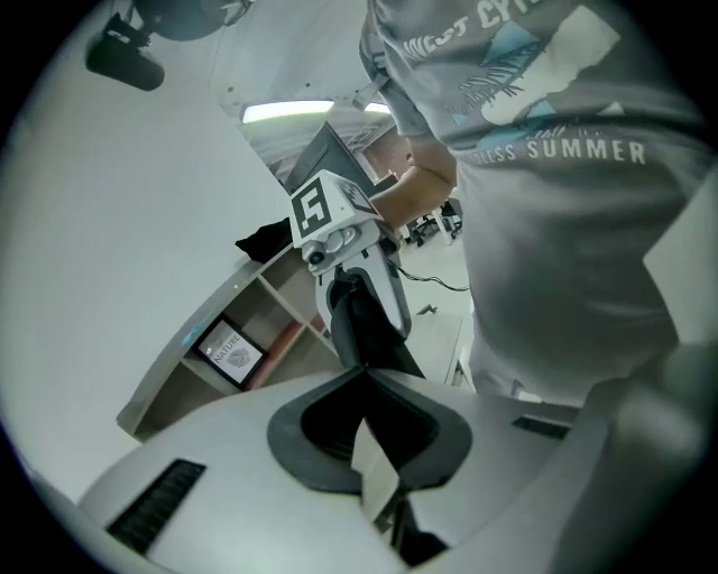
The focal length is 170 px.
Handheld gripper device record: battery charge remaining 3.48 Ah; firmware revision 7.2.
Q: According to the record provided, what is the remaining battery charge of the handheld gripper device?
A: The remaining battery charge of the handheld gripper device is 3.48 Ah.
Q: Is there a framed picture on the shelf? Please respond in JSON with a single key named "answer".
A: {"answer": "yes"}
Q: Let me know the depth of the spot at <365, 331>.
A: 143 mm
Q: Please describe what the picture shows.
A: A fisheye view shows a person in a grey printed T-shirt beside a white and black gripper device bearing a black-and-white marker, with a shelf unit holding a framed print and a bright ceiling light in the background.
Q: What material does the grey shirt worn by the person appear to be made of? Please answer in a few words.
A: Woven or knitted fabric
